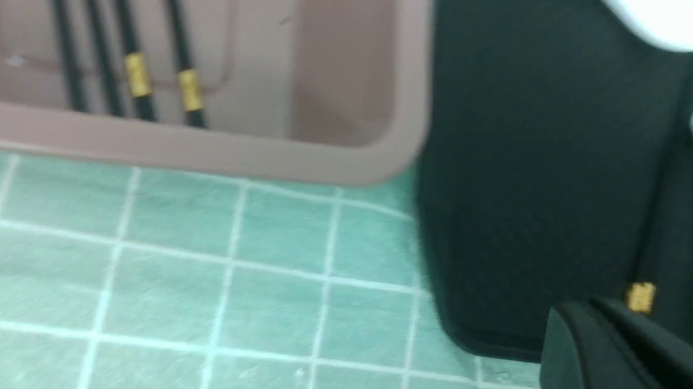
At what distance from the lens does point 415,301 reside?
0.943 feet

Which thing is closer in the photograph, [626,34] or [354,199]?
[354,199]

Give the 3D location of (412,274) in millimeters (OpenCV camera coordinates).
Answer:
(34, 42, 290)

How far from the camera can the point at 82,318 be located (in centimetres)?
23.0

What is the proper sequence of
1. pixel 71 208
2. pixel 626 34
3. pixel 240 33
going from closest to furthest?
1. pixel 71 208
2. pixel 240 33
3. pixel 626 34

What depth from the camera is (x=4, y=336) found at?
0.218 m

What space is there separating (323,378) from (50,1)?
0.208 metres

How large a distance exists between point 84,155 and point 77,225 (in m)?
0.081

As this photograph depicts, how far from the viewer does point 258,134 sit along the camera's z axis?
0.910 ft

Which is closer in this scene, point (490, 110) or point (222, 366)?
point (222, 366)

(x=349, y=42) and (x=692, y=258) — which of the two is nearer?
(x=349, y=42)

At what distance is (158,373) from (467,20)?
9.89 inches

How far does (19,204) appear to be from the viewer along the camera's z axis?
231 millimetres

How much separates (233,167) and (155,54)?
0.115 metres

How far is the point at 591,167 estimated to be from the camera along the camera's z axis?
351 millimetres

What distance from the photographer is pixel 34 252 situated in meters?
0.229

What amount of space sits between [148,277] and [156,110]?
76 mm

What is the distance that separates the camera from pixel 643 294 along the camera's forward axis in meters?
0.345

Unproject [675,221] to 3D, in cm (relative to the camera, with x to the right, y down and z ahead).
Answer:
(21.8, 1.8, 37.0)

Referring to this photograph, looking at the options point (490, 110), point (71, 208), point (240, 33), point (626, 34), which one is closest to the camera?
point (71, 208)

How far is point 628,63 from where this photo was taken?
0.381 metres

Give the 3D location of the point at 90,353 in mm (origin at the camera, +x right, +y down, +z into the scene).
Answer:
(-101, 63, 227)

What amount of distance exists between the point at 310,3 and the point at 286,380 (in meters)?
0.186
